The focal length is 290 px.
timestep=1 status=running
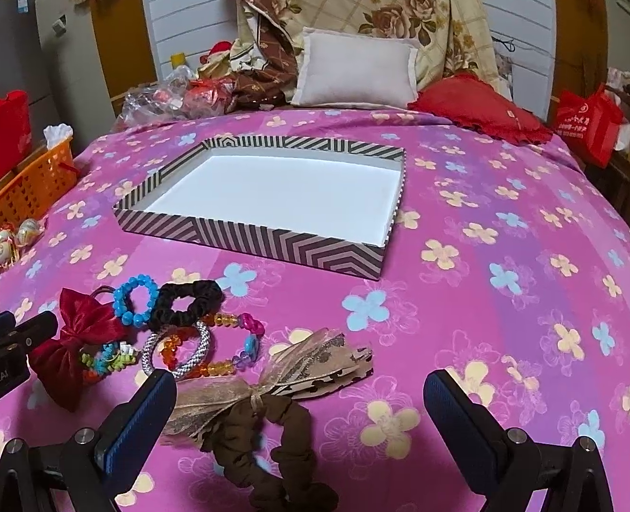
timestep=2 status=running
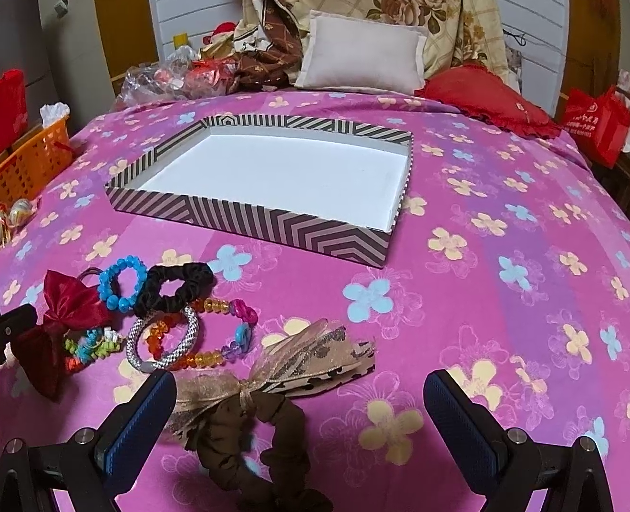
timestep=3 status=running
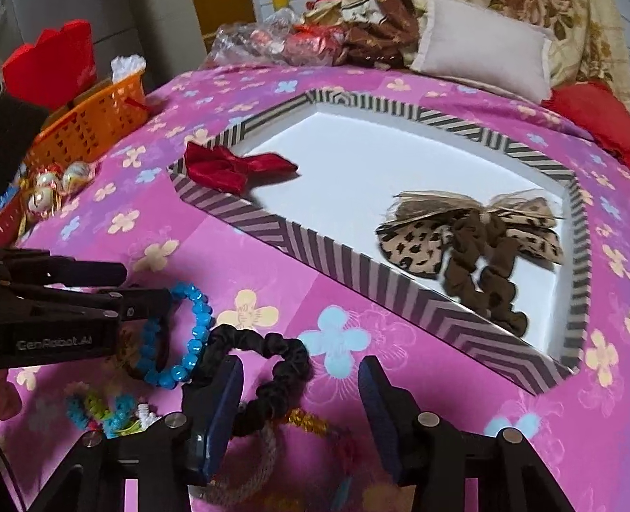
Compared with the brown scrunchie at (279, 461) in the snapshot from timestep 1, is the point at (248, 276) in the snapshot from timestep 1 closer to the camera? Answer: No
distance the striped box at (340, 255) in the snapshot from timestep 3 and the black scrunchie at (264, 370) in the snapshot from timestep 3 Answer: 7.3cm
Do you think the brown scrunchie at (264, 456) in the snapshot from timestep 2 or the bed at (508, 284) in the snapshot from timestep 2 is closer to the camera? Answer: The brown scrunchie
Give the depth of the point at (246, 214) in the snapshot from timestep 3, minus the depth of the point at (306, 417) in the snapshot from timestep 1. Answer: 5.0cm
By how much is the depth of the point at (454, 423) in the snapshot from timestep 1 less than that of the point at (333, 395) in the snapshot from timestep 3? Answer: 5.8cm
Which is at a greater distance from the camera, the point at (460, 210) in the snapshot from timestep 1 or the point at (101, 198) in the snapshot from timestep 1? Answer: The point at (101, 198) in the snapshot from timestep 1
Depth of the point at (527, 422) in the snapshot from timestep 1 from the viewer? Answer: 13.8cm
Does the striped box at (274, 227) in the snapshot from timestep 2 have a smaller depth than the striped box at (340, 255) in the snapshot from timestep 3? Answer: No
